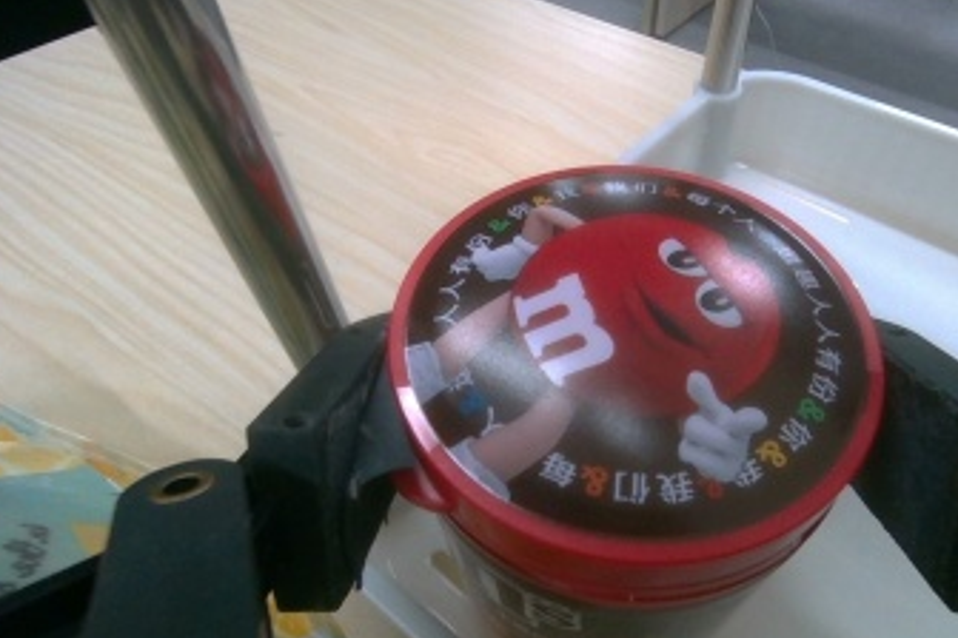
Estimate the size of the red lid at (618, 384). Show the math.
Actual size ≈ 6.0 cm
Opposite edges: (397, 384), (879, 384)
Size in the image = 879 - 397 = 482 px
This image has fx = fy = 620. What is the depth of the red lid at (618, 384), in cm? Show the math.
Depth = focal length · actual size / size in the image = 620 · 6.0 / 482 = 7.7 cm
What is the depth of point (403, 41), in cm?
38.0
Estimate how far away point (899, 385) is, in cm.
8.0
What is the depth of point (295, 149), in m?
0.309
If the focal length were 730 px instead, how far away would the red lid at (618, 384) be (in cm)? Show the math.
Depth = focal length · actual size / size in the image = 730 · 6.0 / 482 = 9.1 cm
